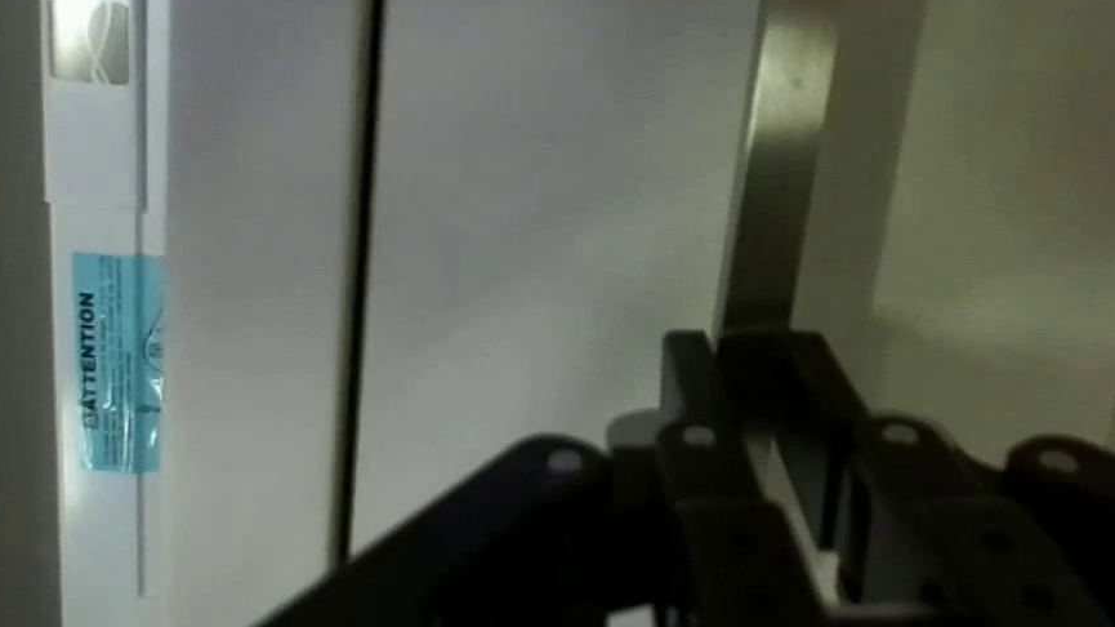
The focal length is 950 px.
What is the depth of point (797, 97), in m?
0.16
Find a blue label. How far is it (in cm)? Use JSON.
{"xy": [117, 278], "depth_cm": 37.3}
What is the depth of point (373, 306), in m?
0.19
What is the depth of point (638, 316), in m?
0.19
